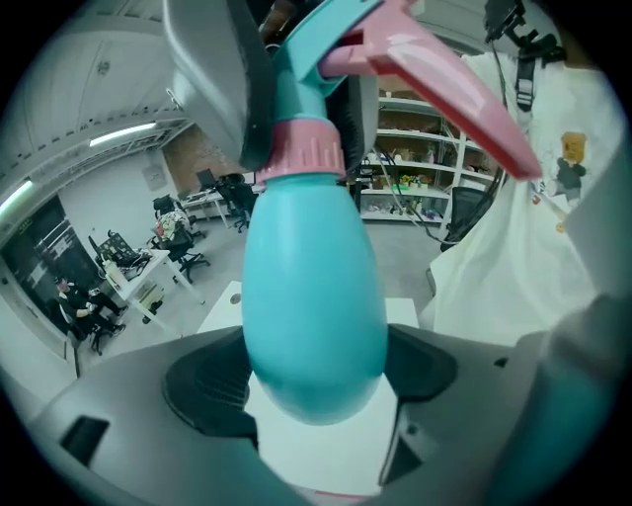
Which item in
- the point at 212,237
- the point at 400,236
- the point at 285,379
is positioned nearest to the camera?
the point at 285,379

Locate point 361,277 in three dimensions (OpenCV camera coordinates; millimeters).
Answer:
(18, 9, 56)

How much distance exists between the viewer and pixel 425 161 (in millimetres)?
1873

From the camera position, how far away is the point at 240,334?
2.57 inches

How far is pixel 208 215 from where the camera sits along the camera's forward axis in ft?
11.639

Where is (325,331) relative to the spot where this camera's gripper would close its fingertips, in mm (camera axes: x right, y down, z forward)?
(-4, -25, -60)

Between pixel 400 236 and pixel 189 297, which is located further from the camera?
pixel 400 236

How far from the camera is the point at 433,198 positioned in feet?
7.453

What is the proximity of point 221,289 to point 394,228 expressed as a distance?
2916mm

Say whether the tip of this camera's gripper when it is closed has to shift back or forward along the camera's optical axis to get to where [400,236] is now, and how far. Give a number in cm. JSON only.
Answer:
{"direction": "forward", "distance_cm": 216.7}

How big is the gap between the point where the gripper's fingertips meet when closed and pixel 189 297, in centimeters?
246.0

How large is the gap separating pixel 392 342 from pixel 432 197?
2.973 meters

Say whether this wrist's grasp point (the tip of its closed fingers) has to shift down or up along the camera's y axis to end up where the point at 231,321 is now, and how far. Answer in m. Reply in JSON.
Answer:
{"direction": "down", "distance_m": 0.222}

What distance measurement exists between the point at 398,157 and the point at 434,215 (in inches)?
50.92

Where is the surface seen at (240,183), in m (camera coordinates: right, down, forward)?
(-0.925, -0.880, 1.657)

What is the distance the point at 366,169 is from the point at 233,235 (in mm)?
2853

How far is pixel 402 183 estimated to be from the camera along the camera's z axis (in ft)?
7.378

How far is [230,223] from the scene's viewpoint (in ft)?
10.566

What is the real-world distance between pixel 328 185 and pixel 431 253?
2.504 m

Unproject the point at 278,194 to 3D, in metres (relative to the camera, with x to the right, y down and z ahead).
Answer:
(-0.013, -0.022, 0.053)

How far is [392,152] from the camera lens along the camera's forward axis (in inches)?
79.00

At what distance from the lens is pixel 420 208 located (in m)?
2.371

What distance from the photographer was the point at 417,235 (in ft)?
7.353

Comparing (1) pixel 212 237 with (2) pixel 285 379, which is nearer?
(2) pixel 285 379

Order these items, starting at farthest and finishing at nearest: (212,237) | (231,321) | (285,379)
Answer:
1. (212,237)
2. (231,321)
3. (285,379)

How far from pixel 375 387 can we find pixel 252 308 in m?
0.079

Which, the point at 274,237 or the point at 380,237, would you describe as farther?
the point at 380,237
